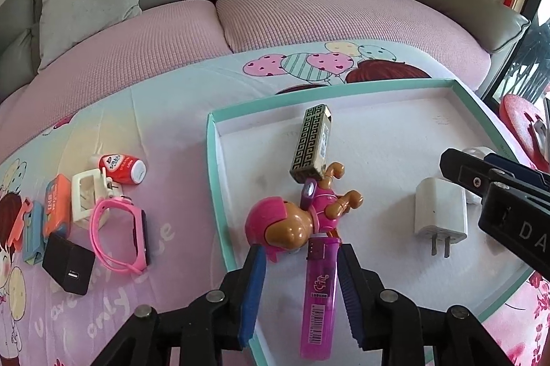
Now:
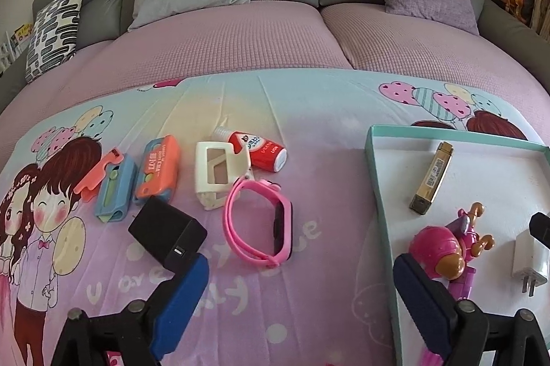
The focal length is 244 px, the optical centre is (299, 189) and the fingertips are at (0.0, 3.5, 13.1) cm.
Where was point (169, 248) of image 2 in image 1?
[64, 275]
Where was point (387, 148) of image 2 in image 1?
[237, 130]
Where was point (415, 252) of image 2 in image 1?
[249, 230]
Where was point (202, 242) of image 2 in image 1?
[93, 263]
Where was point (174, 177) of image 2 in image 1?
[66, 211]
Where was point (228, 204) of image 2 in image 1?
[91, 226]
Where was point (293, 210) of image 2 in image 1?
[146, 217]
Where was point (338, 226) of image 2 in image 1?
[190, 222]
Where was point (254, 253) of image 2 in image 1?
[119, 264]
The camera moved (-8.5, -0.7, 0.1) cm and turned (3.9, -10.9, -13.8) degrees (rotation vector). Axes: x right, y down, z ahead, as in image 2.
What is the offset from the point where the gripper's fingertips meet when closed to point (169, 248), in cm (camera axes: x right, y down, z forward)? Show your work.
Same point in image 1: (64, 275)
Lens distortion: too large to triangulate
Depth ~ 14.4 cm
Right of the camera ~ -8.7 cm
Down from the camera ~ 4.0 cm
Offset = (right, down, depth) - fingertips = (-8.7, 4.0, 14.4) - (0.0, 3.5, 13.1) = (-8.7, 0.5, 1.3) cm
Would the fingertips close on that exact spot? no
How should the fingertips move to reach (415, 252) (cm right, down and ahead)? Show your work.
Same point in image 1: (249, 230)
Lens distortion: too large to triangulate
Depth ~ 14.2 cm
Right of the camera ~ 7.5 cm
Down from the camera ~ 4.1 cm
Offset = (right, down, depth) - fingertips = (7.5, 4.1, 14.2) - (0.0, 3.5, 13.1) = (7.5, 0.6, 1.1) cm
Would the fingertips close on that exact spot? no
